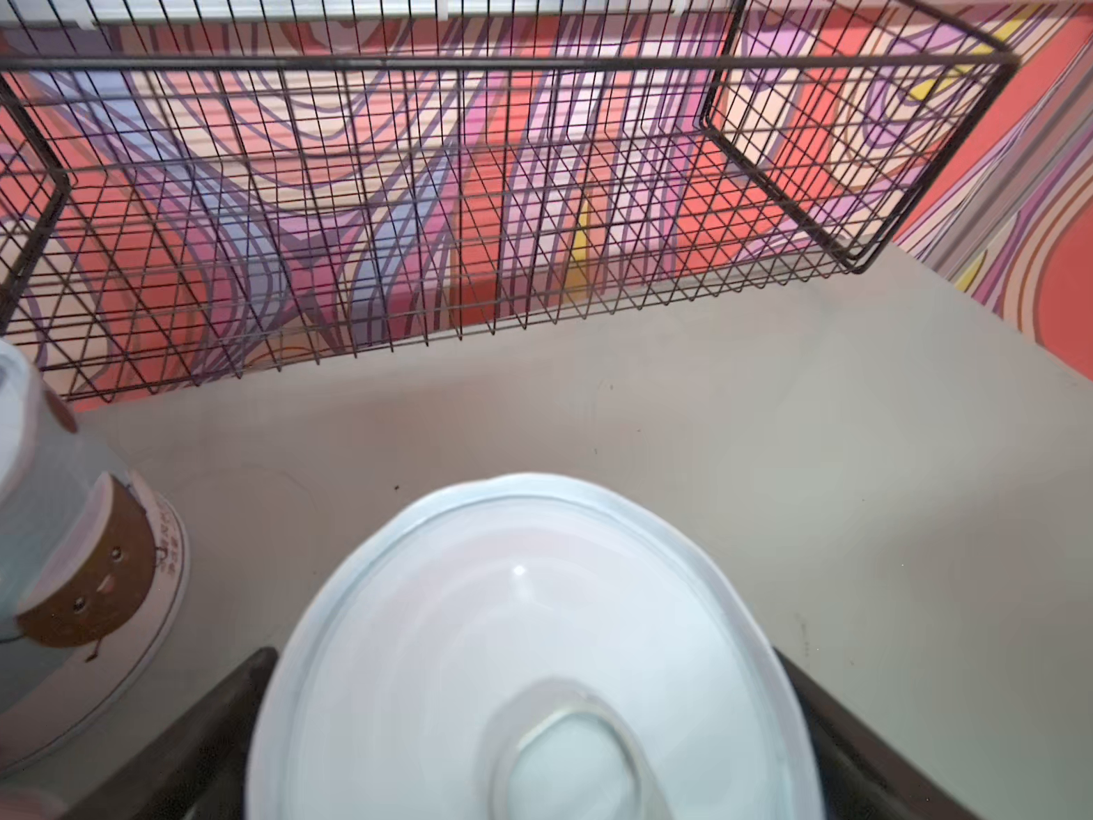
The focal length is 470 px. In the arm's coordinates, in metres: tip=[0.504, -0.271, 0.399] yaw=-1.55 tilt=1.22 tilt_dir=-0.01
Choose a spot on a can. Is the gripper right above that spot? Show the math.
Can: at (14, 559)
Where the gripper would land: (509, 680)
Offset right in the image: about -0.092 m
Offset up in the image: about 0.013 m
Image right, in the arm's axes = (cos(yaw), sin(yaw)) = (cos(-1.55), sin(-1.55)) = (0.021, -1.000)
Image up, in the arm's axes = (-sin(yaw), cos(yaw)) = (1.000, 0.021)
Move = offset right * image right + offset up * image up = -0.092 * (0.021, -1.000) + 0.013 * (1.000, 0.021) = (0.011, 0.092) m
Goal = tip + move = (0.504, -0.271) + (0.011, 0.092) = (0.515, -0.179) m
Length of the move = sqrt(0.011^2 + 0.092^2) = 0.093 m
Lined up (within 0.02 m)? 0.093 >= 0.02, so no
